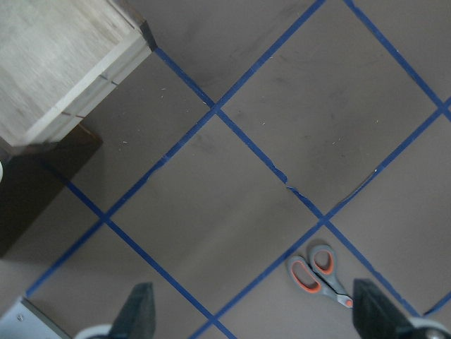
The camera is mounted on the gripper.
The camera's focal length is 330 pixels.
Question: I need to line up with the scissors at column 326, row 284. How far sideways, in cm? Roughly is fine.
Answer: right 14 centimeters

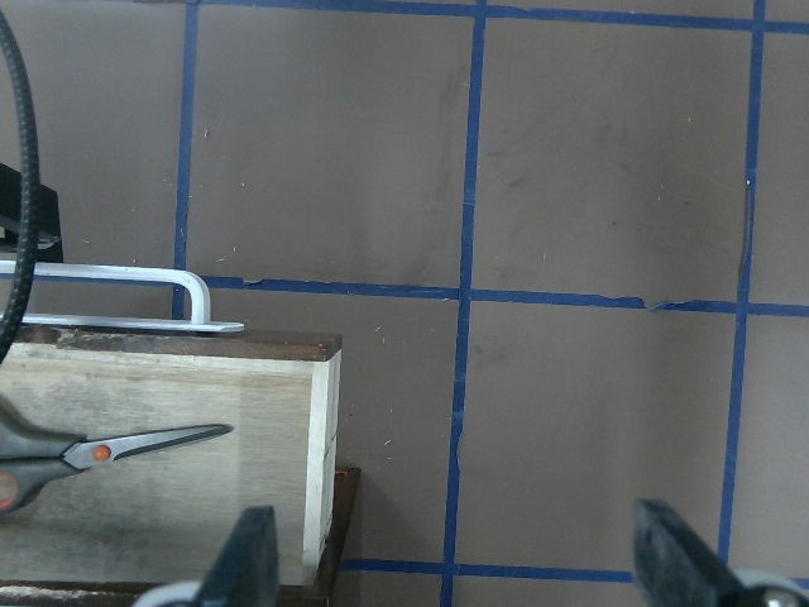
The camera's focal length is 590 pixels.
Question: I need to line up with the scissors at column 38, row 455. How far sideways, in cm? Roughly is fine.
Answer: left 23 centimeters

